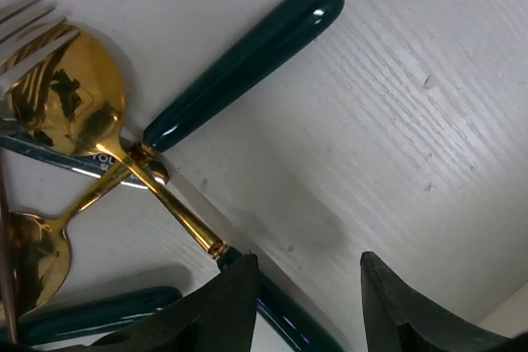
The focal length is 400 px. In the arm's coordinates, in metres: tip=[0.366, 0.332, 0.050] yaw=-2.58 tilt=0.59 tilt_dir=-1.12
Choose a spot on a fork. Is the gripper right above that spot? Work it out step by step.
Fork: pixel (20, 26)
Where the gripper would land: (307, 243)
Offset right in the picture ≈ -0.092 m
Offset up in the picture ≈ 0.084 m
Picture right, in the arm's axes = (cos(yaw), sin(yaw)) = (cos(-2.58), sin(-2.58)) = (-0.846, -0.533)
Picture up, in the arm's axes = (-sin(yaw), cos(yaw)) = (0.533, -0.846)
Move = offset right * picture right + offset up * picture up = -0.092 * (-0.846, -0.533) + 0.084 * (0.533, -0.846) = (0.123, -0.022) m
Goal = tip + move = (0.366, 0.332) + (0.123, -0.022) = (0.489, 0.310) m
Distance to move = sqrt(0.123^2 + (-0.022)^2) = 0.125 m
Lined up (within 0.02 m)? 0.125 >= 0.02, so no
